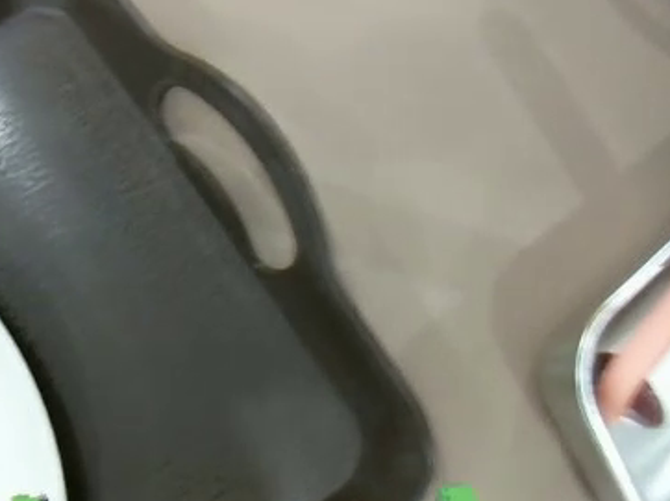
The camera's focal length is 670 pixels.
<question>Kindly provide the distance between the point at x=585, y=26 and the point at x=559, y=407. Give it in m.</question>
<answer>0.183 m.</answer>
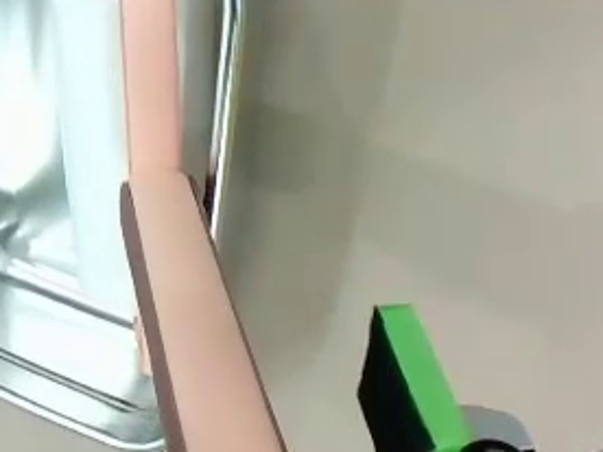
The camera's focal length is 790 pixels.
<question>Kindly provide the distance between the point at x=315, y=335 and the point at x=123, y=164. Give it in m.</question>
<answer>0.106 m.</answer>
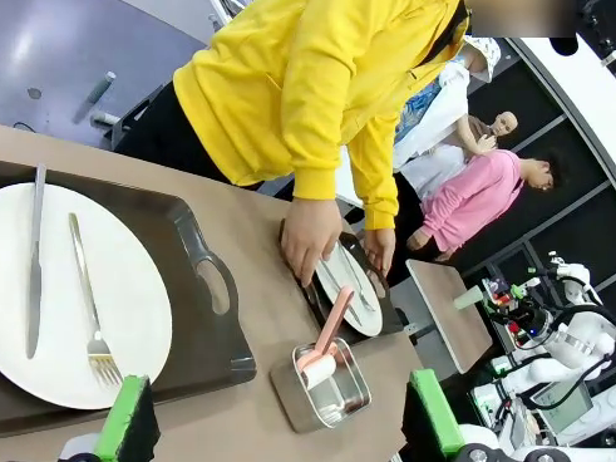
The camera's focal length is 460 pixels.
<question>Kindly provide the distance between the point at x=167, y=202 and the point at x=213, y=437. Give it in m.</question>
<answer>0.328 m.</answer>
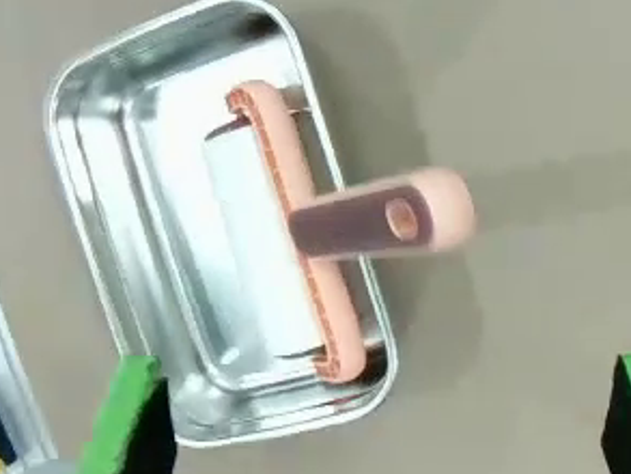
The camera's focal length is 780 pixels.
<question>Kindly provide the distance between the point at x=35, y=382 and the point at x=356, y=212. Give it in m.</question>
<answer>0.279 m.</answer>
